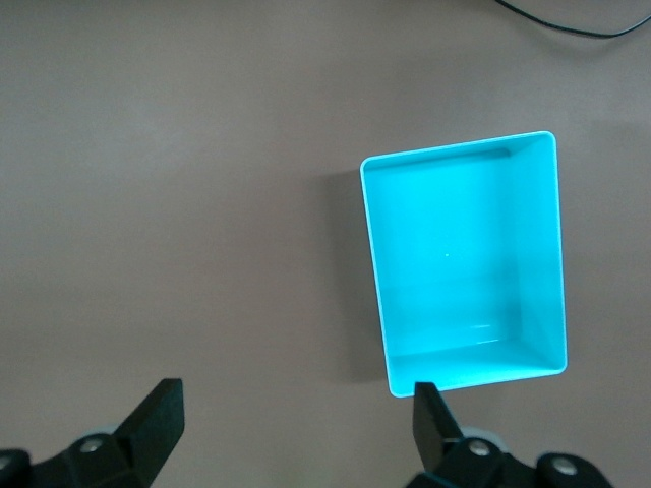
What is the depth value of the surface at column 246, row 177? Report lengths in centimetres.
Approx. 58.3 cm

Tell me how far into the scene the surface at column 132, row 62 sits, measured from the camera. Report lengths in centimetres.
Approx. 55.6 cm

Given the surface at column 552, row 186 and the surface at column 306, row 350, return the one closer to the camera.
The surface at column 552, row 186

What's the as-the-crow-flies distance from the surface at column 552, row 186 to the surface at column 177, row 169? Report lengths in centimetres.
Approx. 52.2 cm

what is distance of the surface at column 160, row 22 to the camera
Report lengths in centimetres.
Approx. 54.8 cm

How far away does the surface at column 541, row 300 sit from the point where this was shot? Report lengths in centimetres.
Approx. 57.0 cm

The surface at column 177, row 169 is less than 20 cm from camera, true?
No

